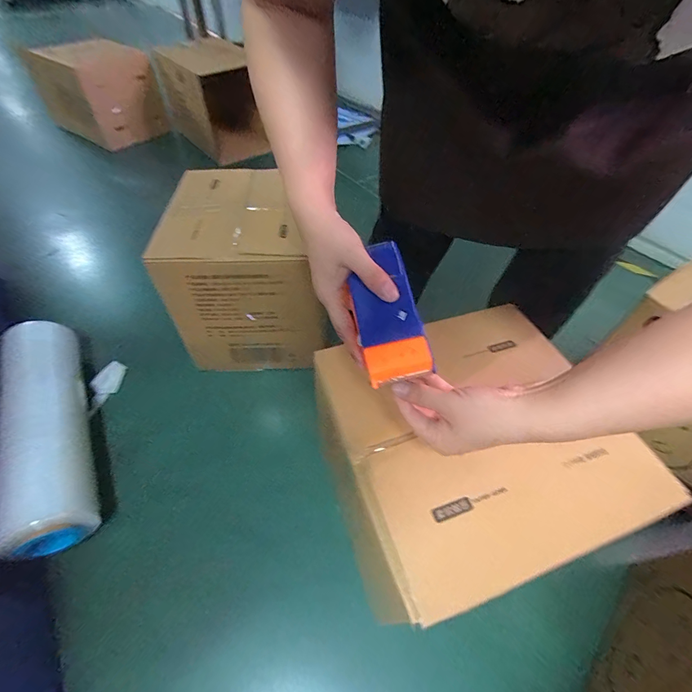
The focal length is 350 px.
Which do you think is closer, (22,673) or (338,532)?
(22,673)

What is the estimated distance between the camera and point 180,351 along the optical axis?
39.21 inches

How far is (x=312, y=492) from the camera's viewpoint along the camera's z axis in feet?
2.548

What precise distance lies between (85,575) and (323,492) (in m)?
0.440

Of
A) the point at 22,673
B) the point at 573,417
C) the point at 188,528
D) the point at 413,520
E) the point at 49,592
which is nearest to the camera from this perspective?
the point at 573,417

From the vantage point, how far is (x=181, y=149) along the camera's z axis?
6.563ft

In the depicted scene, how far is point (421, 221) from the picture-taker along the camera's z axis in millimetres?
557

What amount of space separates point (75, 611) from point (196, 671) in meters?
0.218

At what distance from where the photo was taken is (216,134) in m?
1.595

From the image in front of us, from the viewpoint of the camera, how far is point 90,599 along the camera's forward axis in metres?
0.581

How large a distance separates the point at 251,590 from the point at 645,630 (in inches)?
25.09

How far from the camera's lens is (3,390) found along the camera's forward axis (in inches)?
27.16

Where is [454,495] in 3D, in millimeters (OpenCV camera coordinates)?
(120, 165, 388)

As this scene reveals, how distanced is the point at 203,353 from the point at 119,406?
0.792 ft

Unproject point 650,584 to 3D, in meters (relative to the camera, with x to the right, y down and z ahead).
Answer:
(0.499, 0.390, 0.572)

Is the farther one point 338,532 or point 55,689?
point 338,532

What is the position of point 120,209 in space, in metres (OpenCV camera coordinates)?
(-1.088, -0.659, 1.684)

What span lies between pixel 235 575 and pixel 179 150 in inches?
85.53

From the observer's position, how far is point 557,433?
269mm

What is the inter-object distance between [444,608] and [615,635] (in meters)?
0.480

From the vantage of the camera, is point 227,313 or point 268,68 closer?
point 268,68

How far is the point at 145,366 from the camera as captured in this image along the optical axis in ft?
3.059

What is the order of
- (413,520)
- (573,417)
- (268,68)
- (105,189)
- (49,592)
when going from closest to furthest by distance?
(573,417) < (268,68) < (413,520) < (49,592) < (105,189)
